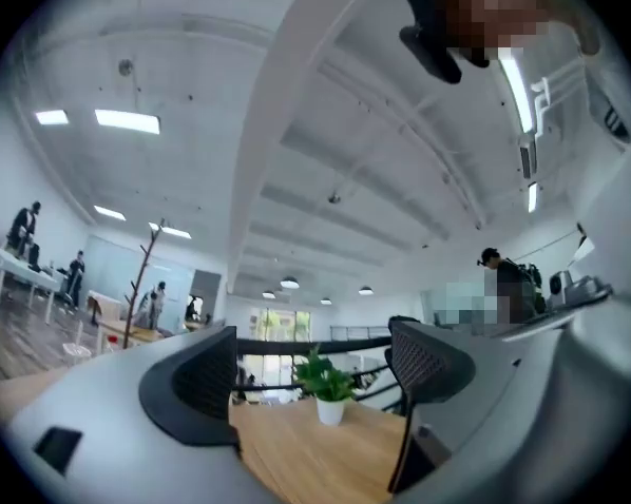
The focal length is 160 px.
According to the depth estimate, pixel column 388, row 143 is 2.3 meters from the camera.
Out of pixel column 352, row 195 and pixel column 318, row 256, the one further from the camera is pixel column 318, row 256.
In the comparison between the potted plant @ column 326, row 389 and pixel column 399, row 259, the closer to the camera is the potted plant @ column 326, row 389.
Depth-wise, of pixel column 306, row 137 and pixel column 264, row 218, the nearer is pixel column 306, row 137.
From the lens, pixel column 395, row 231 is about 4.8 meters away.
